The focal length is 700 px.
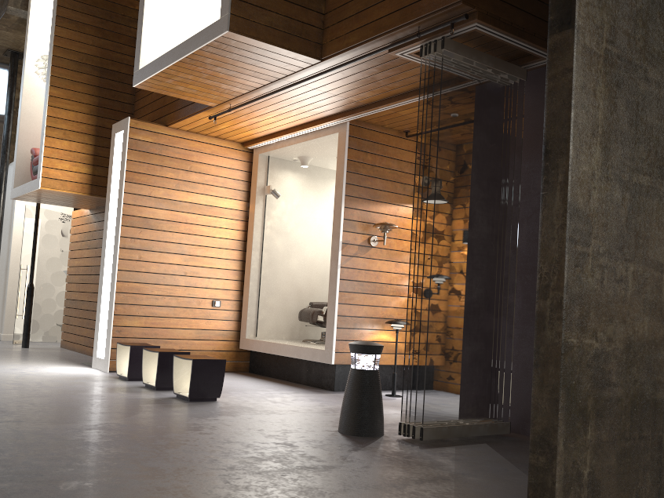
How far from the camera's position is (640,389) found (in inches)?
143

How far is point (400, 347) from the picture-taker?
8176 mm

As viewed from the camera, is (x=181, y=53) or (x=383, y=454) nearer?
(x=383, y=454)

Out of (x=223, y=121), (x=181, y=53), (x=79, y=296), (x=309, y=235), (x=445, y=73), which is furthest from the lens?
(x=79, y=296)

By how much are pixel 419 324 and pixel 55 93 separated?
20.6 ft

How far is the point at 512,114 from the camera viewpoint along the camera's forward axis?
18.7ft

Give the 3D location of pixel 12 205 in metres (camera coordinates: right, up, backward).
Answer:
(-5.65, 0.76, -12.12)

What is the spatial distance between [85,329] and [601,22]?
29.0 ft

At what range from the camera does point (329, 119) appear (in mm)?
7781

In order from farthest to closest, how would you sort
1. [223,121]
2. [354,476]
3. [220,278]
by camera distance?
[220,278] > [223,121] > [354,476]

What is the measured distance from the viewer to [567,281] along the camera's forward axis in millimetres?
3267

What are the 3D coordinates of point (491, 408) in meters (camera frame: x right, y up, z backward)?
(1.24, -1.25, -5.44)

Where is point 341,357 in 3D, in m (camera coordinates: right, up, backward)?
(0.10, -1.19, -7.63)

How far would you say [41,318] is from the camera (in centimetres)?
1176

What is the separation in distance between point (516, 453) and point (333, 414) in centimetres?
175

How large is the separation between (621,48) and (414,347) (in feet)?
8.13

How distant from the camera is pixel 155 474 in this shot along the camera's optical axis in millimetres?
3565

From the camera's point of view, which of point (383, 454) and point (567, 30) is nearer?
point (567, 30)

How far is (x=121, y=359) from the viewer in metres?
7.71

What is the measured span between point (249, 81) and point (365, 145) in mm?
1736

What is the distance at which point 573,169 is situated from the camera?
3.32 metres

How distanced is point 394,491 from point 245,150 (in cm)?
648

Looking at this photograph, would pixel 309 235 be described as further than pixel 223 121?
Yes
